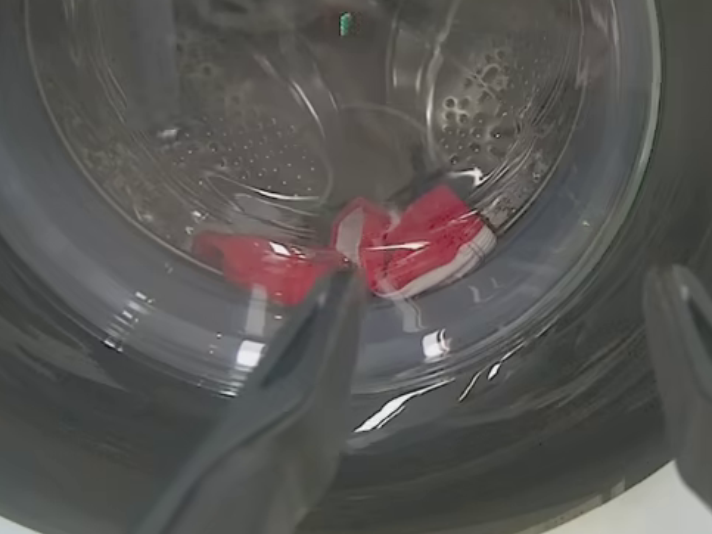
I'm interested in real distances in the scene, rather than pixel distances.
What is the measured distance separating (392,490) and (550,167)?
0.621 feet

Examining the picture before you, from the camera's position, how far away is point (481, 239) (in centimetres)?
42.7

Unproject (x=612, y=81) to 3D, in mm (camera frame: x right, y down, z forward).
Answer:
(123, -89, 325)

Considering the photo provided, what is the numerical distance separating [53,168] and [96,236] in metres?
0.040

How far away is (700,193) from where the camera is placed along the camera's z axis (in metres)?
0.303

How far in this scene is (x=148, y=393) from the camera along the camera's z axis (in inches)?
14.97

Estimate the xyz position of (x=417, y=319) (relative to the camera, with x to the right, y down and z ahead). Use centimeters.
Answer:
(3.6, 3.0, 40.9)

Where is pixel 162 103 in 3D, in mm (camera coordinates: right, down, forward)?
(-100, -87, 404)

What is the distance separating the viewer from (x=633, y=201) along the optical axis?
0.329 meters

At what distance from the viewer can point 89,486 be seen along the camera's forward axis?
0.377 metres

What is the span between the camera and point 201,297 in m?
0.430

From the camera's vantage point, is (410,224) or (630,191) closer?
(630,191)

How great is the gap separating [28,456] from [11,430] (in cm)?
1.5

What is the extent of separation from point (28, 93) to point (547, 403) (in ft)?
0.974

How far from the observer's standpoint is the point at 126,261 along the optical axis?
41.4 centimetres

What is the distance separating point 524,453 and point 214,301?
0.196m

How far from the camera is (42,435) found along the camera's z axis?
367 millimetres

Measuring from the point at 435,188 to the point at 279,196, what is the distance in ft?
0.301

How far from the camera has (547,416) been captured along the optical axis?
0.357 m
